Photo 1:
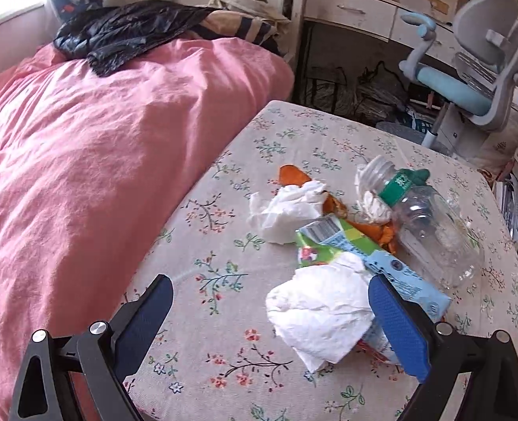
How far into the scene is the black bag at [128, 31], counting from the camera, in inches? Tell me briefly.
19.7 inches.
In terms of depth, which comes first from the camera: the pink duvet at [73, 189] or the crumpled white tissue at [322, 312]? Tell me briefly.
Pretty sure it's the crumpled white tissue.
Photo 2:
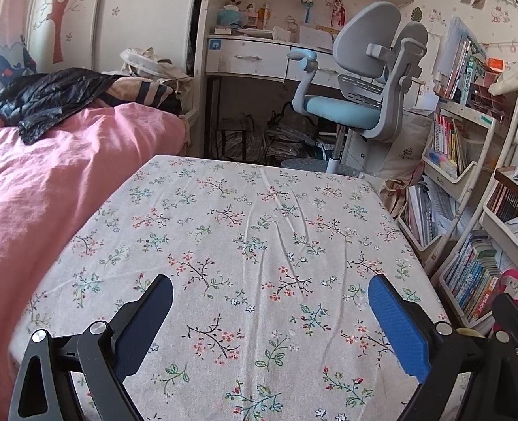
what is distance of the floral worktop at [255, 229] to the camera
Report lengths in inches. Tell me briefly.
Estimated at 13.7 inches.
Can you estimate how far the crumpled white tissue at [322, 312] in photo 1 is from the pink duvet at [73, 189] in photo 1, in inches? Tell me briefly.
It's about 9.8 inches.
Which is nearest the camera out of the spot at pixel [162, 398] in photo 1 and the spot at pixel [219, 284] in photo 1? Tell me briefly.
The spot at pixel [162, 398] in photo 1 is nearer the lens.
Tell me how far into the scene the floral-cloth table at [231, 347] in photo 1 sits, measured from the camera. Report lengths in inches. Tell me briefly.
Looks like 6.6 inches.
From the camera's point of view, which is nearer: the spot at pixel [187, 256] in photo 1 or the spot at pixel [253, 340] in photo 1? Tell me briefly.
The spot at pixel [253, 340] in photo 1 sits closer.
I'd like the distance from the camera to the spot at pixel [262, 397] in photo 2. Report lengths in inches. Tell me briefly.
6.1 inches, roughly.
